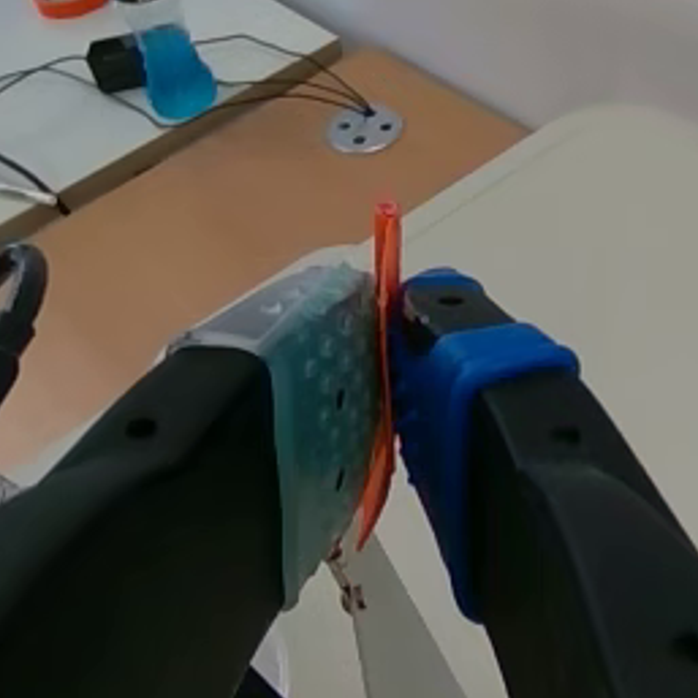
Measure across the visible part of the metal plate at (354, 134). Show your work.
Actual span ≈ 7.5 cm
Edge pixels: (329, 140), (402, 120)
Span in pixels = √((402 − 329)² + (140 − 120)²) = 76 px
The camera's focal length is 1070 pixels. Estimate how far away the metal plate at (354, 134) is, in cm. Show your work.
Depth = focal length × actual span ÷ span in pixels = 1070 × 7.5 ÷ 76 = 105.6 cm
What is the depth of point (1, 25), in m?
1.253
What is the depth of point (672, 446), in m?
0.489
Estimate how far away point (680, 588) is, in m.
0.070
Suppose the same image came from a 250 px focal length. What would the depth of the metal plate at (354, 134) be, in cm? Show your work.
Depth = focal length × actual span ÷ span in pixels = 250 × 7.5 ÷ 76 = 24.7 cm
